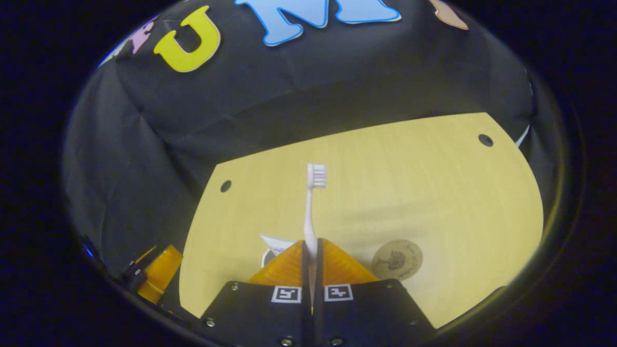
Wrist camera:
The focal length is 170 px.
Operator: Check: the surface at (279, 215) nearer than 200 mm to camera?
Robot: No.
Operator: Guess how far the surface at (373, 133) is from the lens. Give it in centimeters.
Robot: About 49.5 cm.
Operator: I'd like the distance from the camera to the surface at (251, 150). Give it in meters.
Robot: About 0.691 m.
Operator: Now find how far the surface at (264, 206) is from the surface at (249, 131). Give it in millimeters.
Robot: About 338 mm.
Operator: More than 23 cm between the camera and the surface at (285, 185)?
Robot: Yes.
